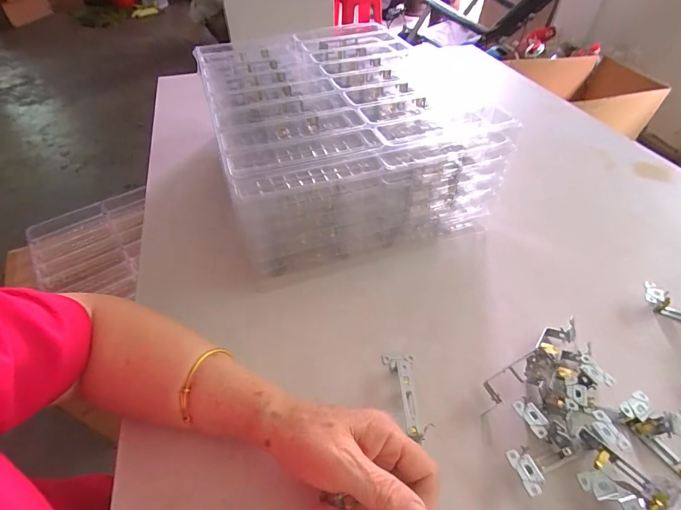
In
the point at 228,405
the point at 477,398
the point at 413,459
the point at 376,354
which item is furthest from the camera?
the point at 376,354

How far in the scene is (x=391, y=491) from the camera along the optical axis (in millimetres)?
232

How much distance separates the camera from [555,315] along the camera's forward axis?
419mm

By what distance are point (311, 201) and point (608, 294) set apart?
38.2 cm

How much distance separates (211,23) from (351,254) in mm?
2284

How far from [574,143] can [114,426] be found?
1.234 meters

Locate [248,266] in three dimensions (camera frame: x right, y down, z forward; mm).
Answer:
(-119, 15, 463)

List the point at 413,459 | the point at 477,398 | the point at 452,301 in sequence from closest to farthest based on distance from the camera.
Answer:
the point at 413,459 → the point at 477,398 → the point at 452,301

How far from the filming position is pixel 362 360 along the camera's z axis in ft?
1.268

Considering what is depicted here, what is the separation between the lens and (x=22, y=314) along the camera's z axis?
0.854ft

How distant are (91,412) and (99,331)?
0.734m

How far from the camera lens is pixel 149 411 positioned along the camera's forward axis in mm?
314

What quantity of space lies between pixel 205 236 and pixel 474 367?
406 millimetres

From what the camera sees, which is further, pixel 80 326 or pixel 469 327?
pixel 469 327

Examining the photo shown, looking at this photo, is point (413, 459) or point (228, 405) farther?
point (228, 405)

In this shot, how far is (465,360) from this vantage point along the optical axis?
382 mm

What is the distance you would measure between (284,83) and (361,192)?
0.234 m

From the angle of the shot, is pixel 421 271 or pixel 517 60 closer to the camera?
pixel 421 271

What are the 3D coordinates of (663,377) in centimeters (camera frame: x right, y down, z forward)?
(34.4, 13.1, 38.4)

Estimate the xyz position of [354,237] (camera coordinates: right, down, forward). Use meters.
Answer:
(0.017, -0.023, 0.451)

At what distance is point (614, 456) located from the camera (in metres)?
0.305

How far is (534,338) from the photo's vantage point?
15.62 inches

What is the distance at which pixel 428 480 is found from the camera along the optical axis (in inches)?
9.95
